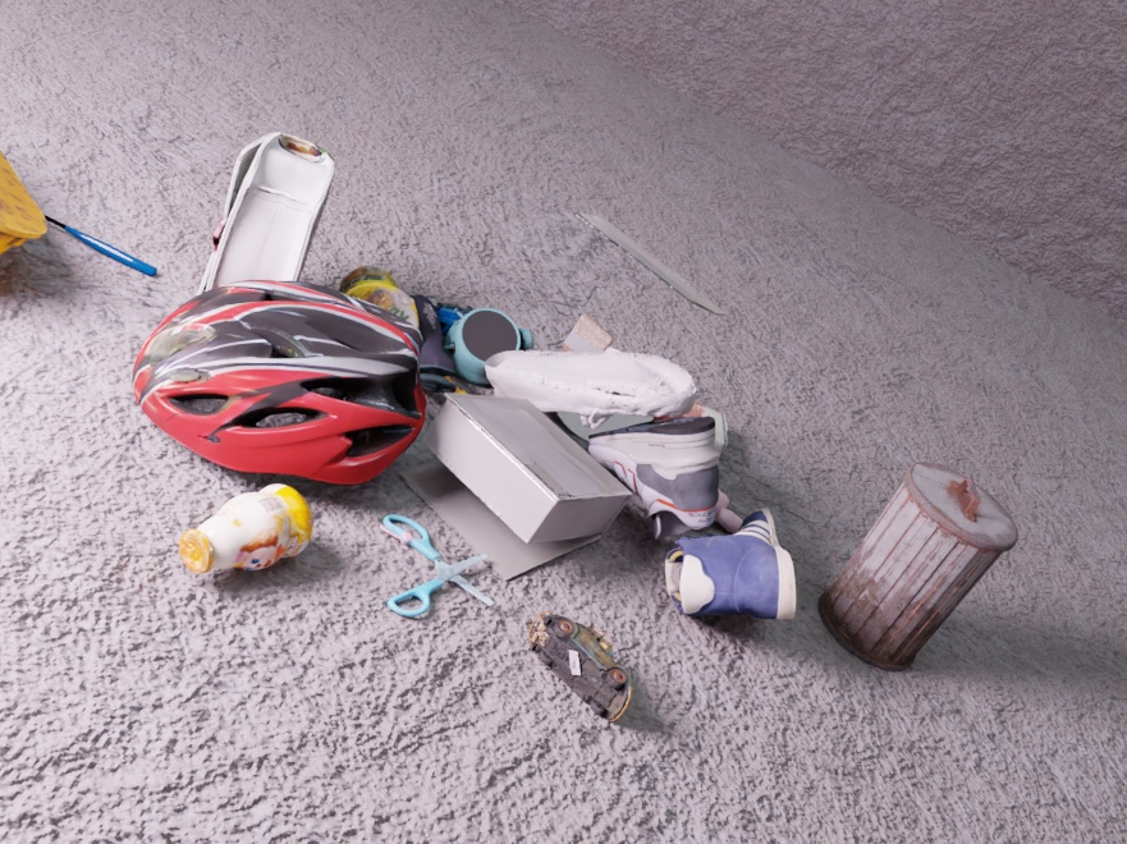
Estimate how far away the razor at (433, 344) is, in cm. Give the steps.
Edge pixels: (415, 295), (445, 392)
True size across the line of sight ≈ 11.5 cm
Size in the image = √((445 − 415)² + (392 − 295)²) = 102 px
Focal length ≈ 1170 px
Distance from the camera = focal length × true size / size in the image = 1170 × 11.5 / 102 = 131.9 cm
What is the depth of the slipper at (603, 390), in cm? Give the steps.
Edge pixels: (493, 389), (695, 383)
True size across the line of sight ≈ 22.0 cm
Size in the image = √((695 − 493)² + (389 − 383)²) = 202 px
Distance from the camera = focal length × true size / size in the image = 1170 × 22.0 / 202 = 127.4 cm
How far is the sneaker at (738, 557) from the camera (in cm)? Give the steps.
Edge pixels: (664, 564), (793, 564)
True size across the line of sight ≈ 13.4 cm
Size in the image = 793 − 664 = 129 px
Distance from the camera = focal length × true size / size in the image = 1170 × 13.4 / 129 = 121.5 cm
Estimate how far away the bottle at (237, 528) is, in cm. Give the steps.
Edge pixels: (178, 552), (311, 512)
True size across the line of sight ≈ 11.2 cm
Size in the image = √((311 − 178)² + (552 − 512)²) = 139 px
Distance from the camera = focal length × true size / size in the image = 1170 × 11.2 / 139 = 94.3 cm
